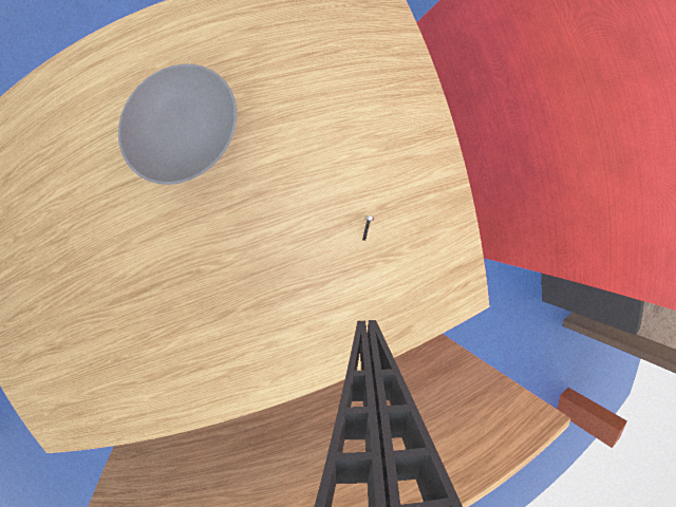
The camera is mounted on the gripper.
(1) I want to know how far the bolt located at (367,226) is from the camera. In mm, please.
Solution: 344 millimetres
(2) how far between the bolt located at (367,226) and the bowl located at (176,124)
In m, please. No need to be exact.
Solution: 0.25 metres
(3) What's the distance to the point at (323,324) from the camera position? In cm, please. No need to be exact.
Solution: 36 centimetres
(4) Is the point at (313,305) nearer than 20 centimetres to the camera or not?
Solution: No
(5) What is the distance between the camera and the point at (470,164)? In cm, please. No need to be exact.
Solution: 58 centimetres
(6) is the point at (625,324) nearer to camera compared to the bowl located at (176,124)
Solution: No
